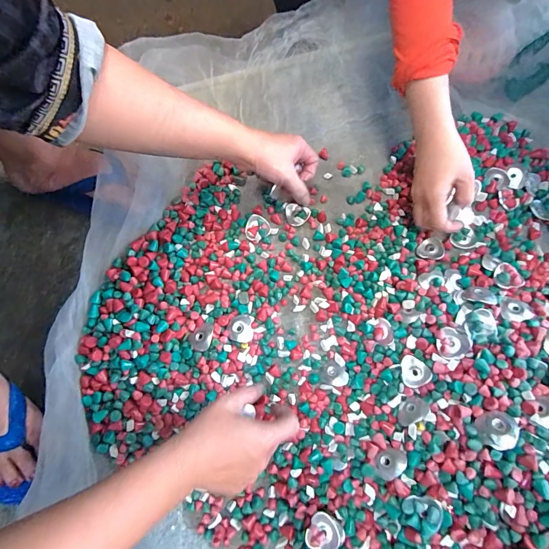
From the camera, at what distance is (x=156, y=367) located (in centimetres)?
42.8

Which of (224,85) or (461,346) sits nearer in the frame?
(461,346)

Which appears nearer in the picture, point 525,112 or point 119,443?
point 119,443

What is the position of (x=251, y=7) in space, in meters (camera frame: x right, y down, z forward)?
(-0.058, -0.669, 0.884)

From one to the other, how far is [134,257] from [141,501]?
29.0 centimetres

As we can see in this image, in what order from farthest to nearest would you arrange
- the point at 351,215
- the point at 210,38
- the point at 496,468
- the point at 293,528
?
the point at 210,38 → the point at 351,215 → the point at 293,528 → the point at 496,468

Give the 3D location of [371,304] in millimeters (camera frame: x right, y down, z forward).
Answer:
(129, 40, 471)

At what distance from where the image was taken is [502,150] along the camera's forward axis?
21.01 inches

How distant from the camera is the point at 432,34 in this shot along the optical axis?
0.39 m

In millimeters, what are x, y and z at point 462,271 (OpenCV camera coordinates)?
(255, -4, 477)

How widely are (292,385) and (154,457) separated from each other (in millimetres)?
195

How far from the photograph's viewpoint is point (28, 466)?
0.40 metres

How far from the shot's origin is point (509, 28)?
518 mm

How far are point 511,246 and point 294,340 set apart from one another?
330 mm

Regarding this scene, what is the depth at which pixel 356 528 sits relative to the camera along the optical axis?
37.5cm

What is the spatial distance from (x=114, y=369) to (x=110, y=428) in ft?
0.22

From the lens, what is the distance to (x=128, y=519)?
26.6 cm

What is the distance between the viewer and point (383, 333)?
1.442ft

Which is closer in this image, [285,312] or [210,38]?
[285,312]

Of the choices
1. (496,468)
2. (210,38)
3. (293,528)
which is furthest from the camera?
(210,38)

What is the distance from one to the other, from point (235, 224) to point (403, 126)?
1.013 ft

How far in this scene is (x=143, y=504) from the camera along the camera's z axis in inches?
10.79

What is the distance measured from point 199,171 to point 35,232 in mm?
261
